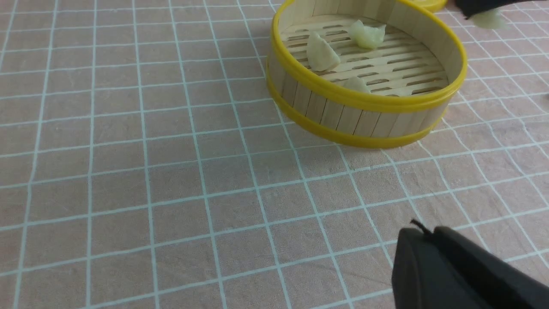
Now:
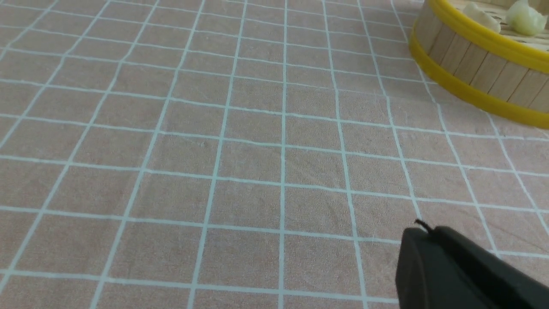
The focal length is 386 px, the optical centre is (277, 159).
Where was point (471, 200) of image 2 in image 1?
[327, 251]
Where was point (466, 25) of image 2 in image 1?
[303, 75]
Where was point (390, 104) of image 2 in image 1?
[252, 161]
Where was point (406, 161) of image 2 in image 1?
[270, 225]
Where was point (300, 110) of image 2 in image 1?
[166, 196]
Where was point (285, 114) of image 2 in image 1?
[150, 205]
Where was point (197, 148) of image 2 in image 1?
[66, 278]
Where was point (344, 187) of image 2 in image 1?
[215, 276]
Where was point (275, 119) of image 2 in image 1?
[141, 215]
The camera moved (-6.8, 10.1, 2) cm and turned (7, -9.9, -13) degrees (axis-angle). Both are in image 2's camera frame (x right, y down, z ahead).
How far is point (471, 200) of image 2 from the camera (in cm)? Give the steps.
Match in image 1: (327, 251)
Lens distortion: small
Corrected for the turn = (327, 251) rotated by (-7, 9.9, 13) degrees = (370, 324)
Parallax in y = 324 - 200 = 124 px
Pixels from centre = 324 - 159 = 165 px
Depth = (focal length * move down - pixels from centre * move ahead) / parallax = (386 * 10.1 - 165 * 2) / 124 = (3898.6 - 330) / 124 = 3568.6 / 124 = 28.8 cm
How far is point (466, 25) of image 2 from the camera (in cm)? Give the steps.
Match in image 1: (303, 75)
Lens distortion: small
Corrected for the turn = (303, 75) rotated by (-7, 9.9, 13) degrees = (383, 137)
Parallax in y = 137 - 25 = 112 px
Pixels from centre = 137 - 159 = -22 px
Depth = (focal length * move down - pixels from centre * move ahead) / parallax = (386 * 10.1 - (-22) * 2) / 112 = (3898.6 - (-44)) / 112 = 3942.6 / 112 = 35.2 cm
